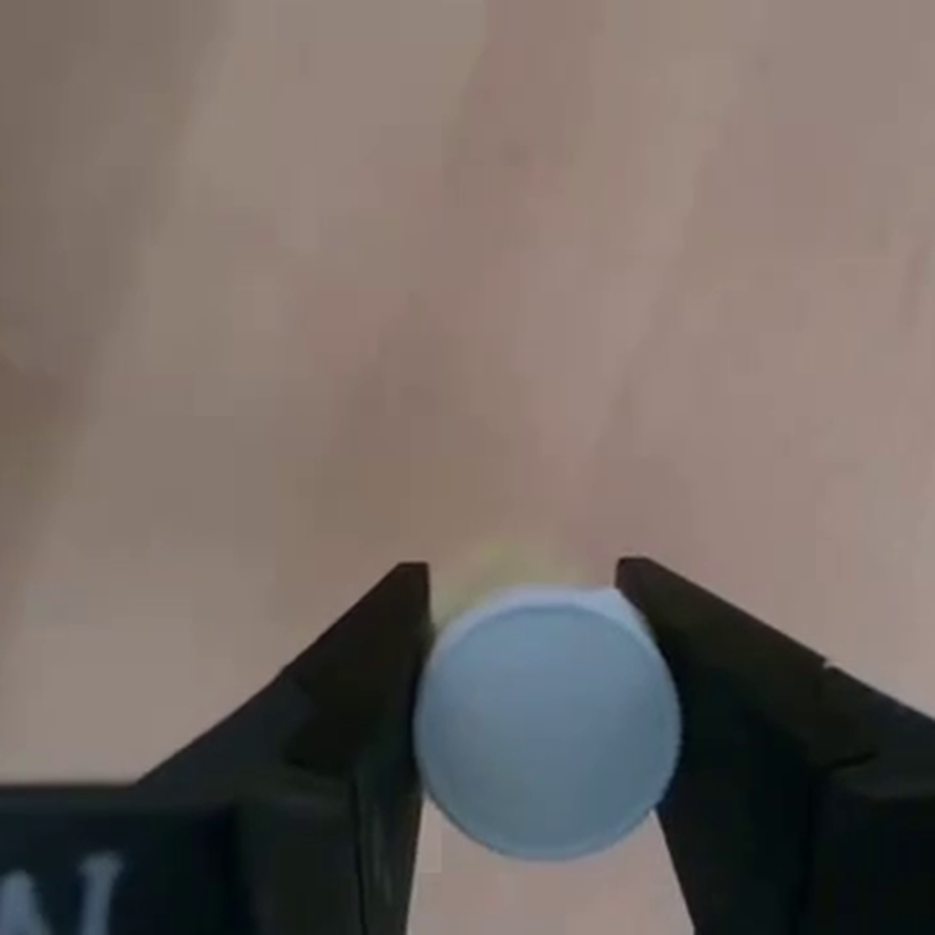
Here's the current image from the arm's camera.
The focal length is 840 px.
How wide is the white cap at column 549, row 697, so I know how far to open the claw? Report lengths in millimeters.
~25mm
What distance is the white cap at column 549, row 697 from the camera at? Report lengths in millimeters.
~81mm
